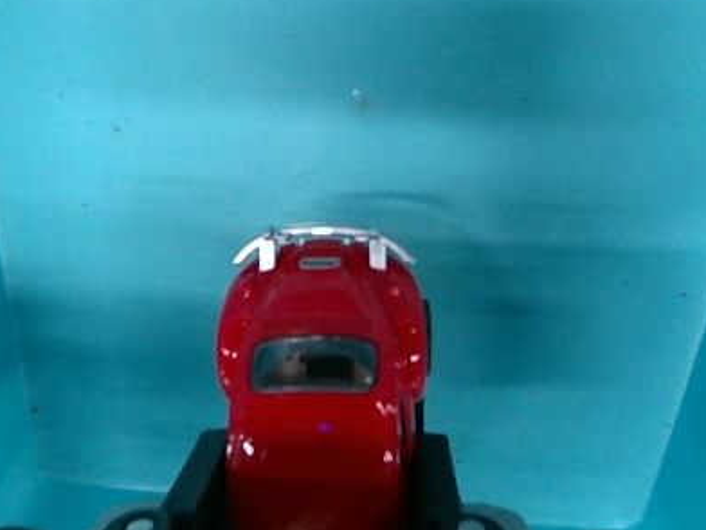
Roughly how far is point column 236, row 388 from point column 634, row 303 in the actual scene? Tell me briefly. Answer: About 13 centimetres, straight-line.
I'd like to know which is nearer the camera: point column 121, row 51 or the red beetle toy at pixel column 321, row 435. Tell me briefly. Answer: The closer one is the red beetle toy at pixel column 321, row 435.
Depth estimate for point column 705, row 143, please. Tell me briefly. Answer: Somewhere near 19 centimetres.
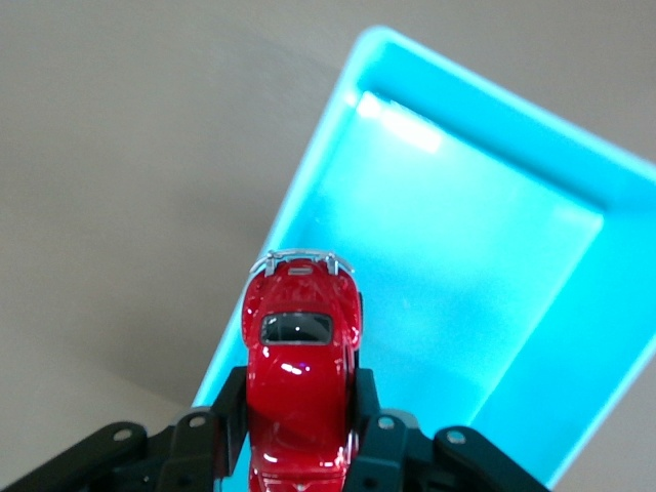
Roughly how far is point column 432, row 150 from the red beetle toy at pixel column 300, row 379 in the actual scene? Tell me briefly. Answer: About 24 centimetres, straight-line.
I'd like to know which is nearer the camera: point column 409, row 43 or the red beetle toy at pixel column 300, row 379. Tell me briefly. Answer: The closer one is the red beetle toy at pixel column 300, row 379.
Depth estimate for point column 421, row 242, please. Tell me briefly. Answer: Somewhere near 34 centimetres.
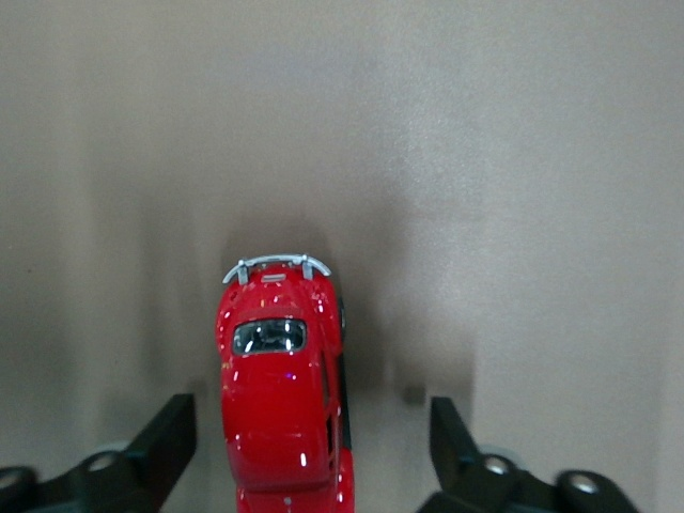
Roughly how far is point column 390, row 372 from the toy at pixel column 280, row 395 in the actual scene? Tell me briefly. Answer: About 6 centimetres, straight-line.
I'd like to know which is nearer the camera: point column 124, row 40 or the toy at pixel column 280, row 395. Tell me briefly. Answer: The closer one is the toy at pixel column 280, row 395.
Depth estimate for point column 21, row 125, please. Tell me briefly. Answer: Somewhere near 16 centimetres.
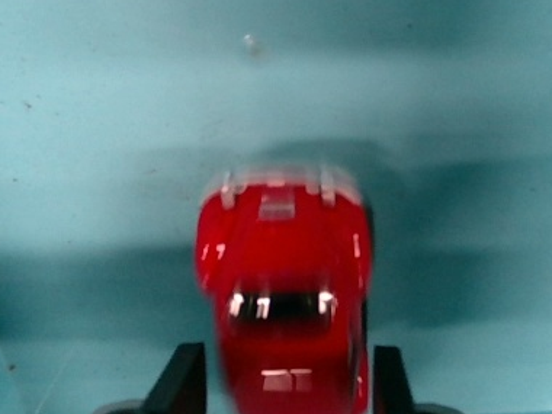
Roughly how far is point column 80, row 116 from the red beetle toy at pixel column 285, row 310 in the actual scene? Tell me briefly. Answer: About 9 centimetres, straight-line.
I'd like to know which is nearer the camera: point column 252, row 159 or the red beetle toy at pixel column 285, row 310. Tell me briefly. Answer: The closer one is the red beetle toy at pixel column 285, row 310.
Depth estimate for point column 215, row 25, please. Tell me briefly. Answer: Somewhere near 16 centimetres.
